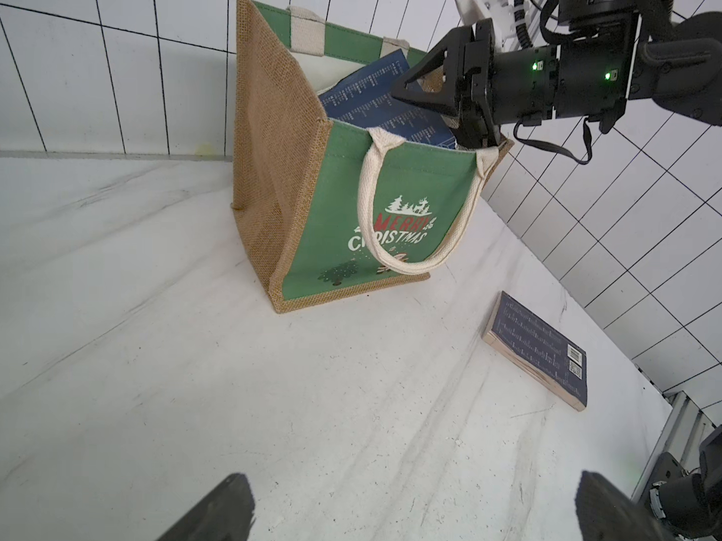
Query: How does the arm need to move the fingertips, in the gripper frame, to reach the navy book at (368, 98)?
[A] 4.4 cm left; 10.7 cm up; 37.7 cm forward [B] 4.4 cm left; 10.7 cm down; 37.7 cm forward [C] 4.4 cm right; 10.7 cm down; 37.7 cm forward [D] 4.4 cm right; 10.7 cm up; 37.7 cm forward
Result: [A] 4.4 cm left; 10.7 cm up; 37.7 cm forward
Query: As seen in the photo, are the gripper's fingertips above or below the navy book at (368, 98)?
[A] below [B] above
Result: [A] below
